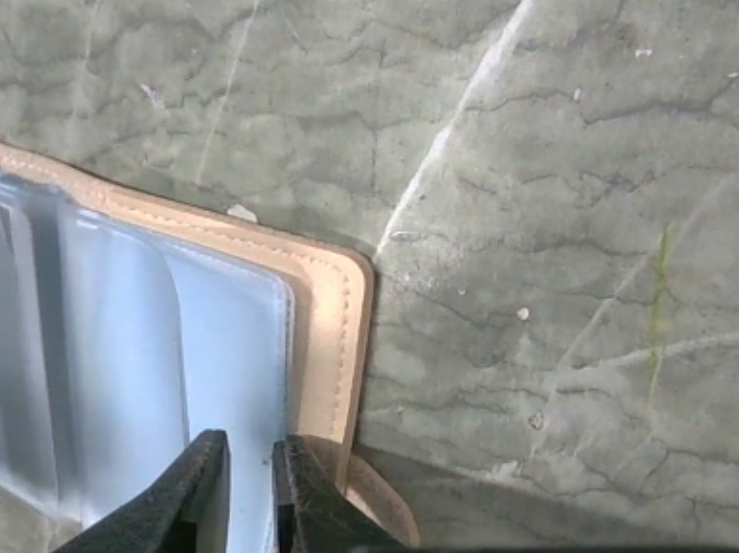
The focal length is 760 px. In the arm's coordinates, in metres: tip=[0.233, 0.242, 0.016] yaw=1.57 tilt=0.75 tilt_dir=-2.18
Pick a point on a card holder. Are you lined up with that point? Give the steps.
Card holder: at (85, 339)
Spot straight below the gripper: (291, 424)
Offset right in the picture ~ -0.055 m
Offset up in the picture ~ 0.006 m
Picture right, in the arm's axes = (cos(yaw), sin(yaw)) = (cos(1.57), sin(1.57)) = (0.001, 1.000)
Picture up, in the arm's axes = (-sin(yaw), cos(yaw)) = (-1.000, 0.001)
Move = offset right * picture right + offset up * picture up = -0.055 * (0.001, 1.000) + 0.006 * (-1.000, 0.001) = (-0.006, -0.055) m
Target = tip + move = (0.233, 0.242) + (-0.006, -0.055) = (0.227, 0.187) m
Distance to move = sqrt((-0.006)**2 + (-0.055)**2) = 0.055 m
Lined up (within 0.02 m)? 0.055 >= 0.02, so no
